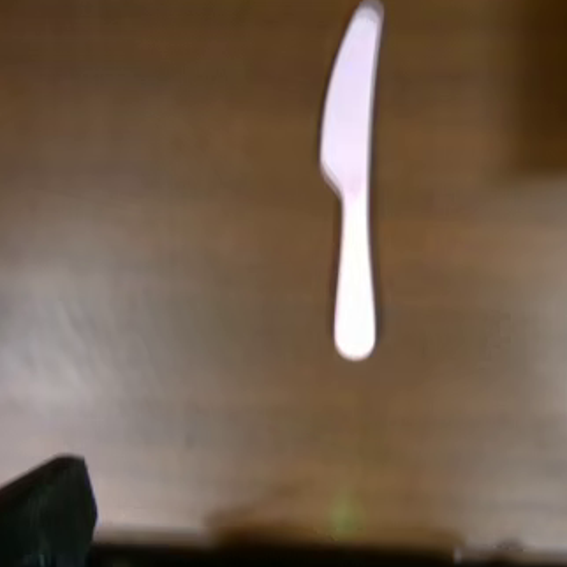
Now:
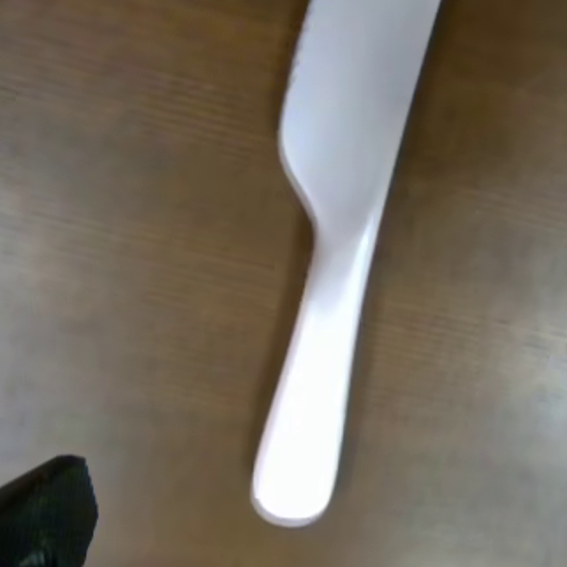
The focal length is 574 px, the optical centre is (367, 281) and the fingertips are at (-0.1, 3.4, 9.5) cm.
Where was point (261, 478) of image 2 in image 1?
[338, 331]
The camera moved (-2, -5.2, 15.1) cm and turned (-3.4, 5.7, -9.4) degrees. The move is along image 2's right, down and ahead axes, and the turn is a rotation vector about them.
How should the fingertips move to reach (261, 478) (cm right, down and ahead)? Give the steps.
In image 1: (338, 331)
Lens distortion: small
With the camera's turn undone = (338, 331) rotated by (3.4, -5.7, 9.4) degrees = (276, 287)
Shift in y = 287 - 478 = -191 px
Pixels from centre = 287 - 281 = 6 px
Depth = (focal length · move down - pixels from centre · move ahead) / shift = (574 · (-5.2) - 6 · 15.1) / (-191) = (-2984.8 - 90.6) / (-191) = -3075.4 / (-191) = 16.1 cm
Right of the camera = (x - centre x) · depth / focal length = (261 - 367) · 16.1 / 574 = -3.0 cm
Down from the camera = (y - centre y) · depth / focal length = (478 - 281) · 16.1 / 574 = 5.5 cm
Offset = (right, down, depth) - fingertips = (-3.0, 5.5, 16.1) - (-0.1, 3.4, 9.5) = (-2.9, 2.1, 6.6) cm
Is that point where the fingertips would close? no
